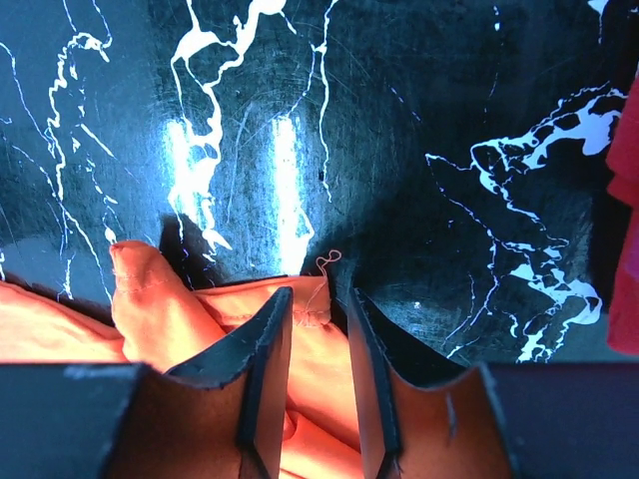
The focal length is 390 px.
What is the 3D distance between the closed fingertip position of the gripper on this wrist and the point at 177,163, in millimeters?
74

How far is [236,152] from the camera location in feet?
0.460

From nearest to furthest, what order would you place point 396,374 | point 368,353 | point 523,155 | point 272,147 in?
point 396,374 → point 368,353 → point 523,155 → point 272,147

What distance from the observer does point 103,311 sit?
0.207 m

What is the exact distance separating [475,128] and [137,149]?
125mm

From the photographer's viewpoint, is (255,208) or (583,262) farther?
(255,208)

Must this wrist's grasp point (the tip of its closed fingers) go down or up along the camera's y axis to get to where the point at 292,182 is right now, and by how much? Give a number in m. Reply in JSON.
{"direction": "up", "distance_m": 0.041}

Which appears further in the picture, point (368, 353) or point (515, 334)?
point (515, 334)

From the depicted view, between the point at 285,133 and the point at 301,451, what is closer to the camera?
the point at 285,133

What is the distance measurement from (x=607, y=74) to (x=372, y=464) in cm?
11.1

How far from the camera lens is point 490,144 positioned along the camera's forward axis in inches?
4.47

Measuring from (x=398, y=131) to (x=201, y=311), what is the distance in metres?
0.111

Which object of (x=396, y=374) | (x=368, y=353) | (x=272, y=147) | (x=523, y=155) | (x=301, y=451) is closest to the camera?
(x=396, y=374)

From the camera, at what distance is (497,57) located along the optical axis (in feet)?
0.340

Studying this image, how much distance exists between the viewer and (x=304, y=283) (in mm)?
153

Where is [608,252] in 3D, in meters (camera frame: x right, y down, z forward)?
(0.086, 0.003, 0.116)

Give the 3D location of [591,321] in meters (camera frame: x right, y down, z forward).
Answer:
(0.088, 0.026, 0.127)

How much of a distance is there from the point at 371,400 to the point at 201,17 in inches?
4.85

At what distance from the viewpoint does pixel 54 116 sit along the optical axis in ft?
0.522

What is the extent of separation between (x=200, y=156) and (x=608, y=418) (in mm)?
142

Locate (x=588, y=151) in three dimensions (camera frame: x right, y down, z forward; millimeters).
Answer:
(73, -25, 106)

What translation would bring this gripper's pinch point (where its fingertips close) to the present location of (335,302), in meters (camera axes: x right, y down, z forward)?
(0.007, 0.004, 0.007)

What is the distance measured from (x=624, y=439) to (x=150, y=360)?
7.15 inches

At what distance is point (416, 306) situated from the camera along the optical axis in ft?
0.477

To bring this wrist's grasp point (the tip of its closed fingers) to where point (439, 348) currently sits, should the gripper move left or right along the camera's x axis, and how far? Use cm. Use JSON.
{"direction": "right", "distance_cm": 4.7}

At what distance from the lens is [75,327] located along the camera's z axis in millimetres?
205

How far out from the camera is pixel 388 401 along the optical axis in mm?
66
